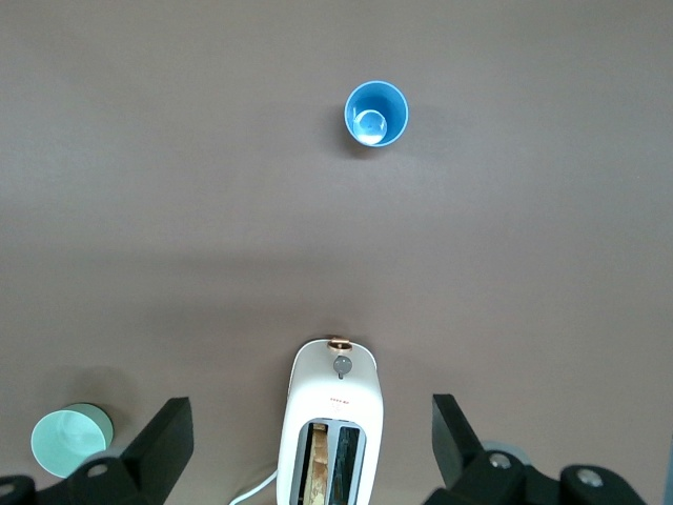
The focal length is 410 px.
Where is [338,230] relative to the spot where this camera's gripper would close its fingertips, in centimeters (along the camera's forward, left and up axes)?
(47.5, -0.9, 9.6)

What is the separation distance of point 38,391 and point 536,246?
0.856 meters

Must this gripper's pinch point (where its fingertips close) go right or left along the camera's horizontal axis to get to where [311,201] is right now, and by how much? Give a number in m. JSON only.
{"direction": "left", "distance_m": 0.032}

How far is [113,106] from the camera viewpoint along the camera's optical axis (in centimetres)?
61.2

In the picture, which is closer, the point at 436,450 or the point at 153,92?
the point at 436,450

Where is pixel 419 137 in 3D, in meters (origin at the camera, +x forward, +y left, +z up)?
(0.619, -0.122, 0.178)

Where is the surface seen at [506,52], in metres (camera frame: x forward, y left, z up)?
(0.600, -0.249, 0.301)

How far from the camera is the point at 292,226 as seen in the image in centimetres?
63.8

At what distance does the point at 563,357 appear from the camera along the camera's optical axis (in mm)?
667

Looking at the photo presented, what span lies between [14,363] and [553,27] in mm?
1005

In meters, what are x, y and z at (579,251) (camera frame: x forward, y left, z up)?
(0.642, -0.383, 0.003)

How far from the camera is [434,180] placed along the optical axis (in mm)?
627

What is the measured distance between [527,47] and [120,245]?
694mm

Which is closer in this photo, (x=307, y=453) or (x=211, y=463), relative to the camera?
(x=307, y=453)

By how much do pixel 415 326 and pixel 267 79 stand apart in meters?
0.447

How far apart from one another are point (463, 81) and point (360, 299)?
368 millimetres

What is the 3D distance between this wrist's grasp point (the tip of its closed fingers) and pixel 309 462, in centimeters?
42.2

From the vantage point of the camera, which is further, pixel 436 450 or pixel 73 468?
pixel 73 468

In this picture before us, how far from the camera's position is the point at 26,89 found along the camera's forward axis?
1.994ft

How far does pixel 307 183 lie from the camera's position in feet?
2.063

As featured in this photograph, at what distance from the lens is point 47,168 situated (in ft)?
2.052

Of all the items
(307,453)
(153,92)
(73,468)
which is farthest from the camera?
(73,468)

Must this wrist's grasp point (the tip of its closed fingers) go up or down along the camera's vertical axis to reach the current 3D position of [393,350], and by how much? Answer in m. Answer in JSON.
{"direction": "down", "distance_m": 0.099}

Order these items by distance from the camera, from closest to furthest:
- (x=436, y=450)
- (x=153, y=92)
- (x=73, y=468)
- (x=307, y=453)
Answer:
(x=436, y=450), (x=307, y=453), (x=153, y=92), (x=73, y=468)

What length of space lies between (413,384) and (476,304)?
16.8cm

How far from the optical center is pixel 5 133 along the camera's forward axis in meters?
0.617

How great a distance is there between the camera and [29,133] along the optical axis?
2.025 ft
